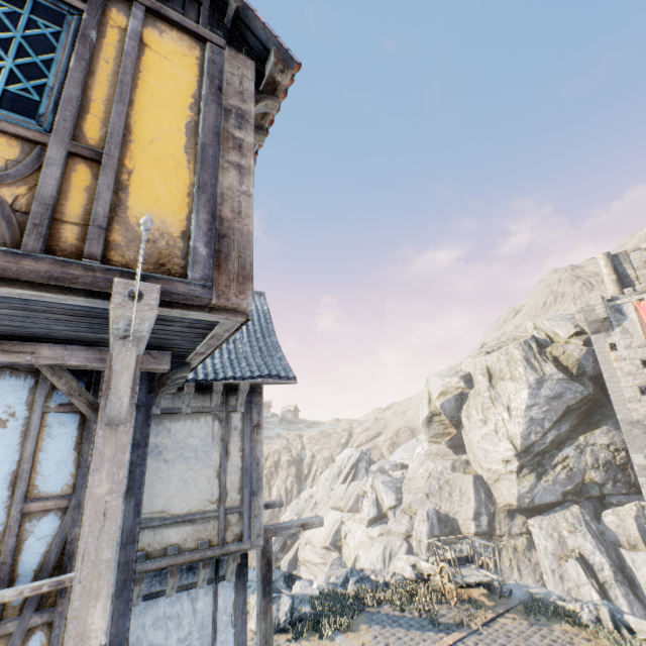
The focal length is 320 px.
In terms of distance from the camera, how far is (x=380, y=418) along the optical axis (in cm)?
7869

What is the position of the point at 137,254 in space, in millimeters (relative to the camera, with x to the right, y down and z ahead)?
(-1361, -501, 2373)

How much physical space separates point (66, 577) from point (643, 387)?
3237cm

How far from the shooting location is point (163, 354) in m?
3.65

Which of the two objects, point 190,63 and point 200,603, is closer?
point 190,63

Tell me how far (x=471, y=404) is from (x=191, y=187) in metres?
37.0

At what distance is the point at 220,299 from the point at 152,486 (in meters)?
4.65

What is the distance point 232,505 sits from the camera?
5.96 m

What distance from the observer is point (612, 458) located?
24578 mm

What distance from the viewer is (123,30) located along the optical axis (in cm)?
289

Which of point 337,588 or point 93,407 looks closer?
point 93,407

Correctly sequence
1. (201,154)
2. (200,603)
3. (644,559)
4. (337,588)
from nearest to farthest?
(201,154)
(200,603)
(337,588)
(644,559)

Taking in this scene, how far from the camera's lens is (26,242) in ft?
6.58

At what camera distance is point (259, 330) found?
8156 mm

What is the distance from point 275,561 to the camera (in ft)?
21.5

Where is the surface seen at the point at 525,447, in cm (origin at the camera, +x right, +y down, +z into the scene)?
(1697, 1045, 2708)

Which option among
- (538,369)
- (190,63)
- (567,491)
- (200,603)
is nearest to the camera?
(190,63)

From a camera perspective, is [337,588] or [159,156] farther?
[337,588]

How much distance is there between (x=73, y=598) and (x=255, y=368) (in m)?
4.53

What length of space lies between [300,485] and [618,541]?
38497mm

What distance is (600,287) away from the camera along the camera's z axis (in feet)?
233

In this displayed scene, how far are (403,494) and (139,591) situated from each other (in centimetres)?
3462

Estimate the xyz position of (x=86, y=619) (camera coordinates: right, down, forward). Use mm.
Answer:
(-1695, 2121, 2312)
